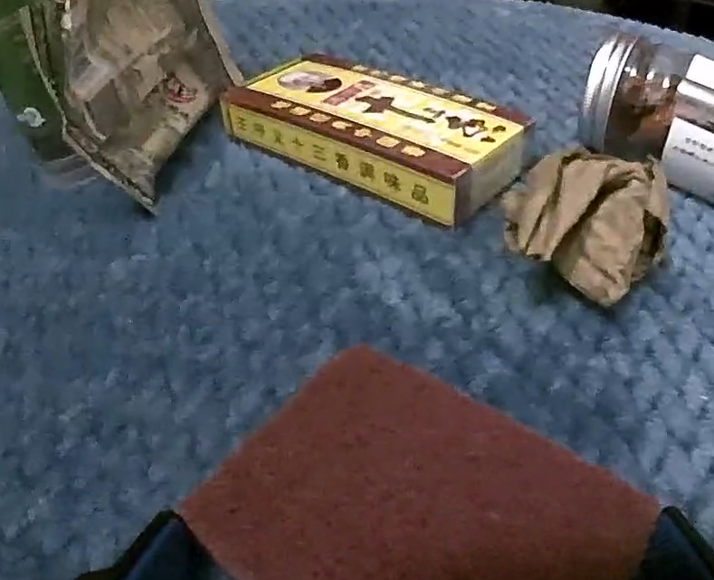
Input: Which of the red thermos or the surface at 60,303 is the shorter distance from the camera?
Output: I can't spot any red thermos.
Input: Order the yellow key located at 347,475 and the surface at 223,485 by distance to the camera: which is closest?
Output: This photo doesn't show any yellow key.
Input: Point to a crumpled paper.
Output: 589,226
Input: what depth is the yellow box located at 376,136 at
Output: I'd estimate 19.3 centimetres.
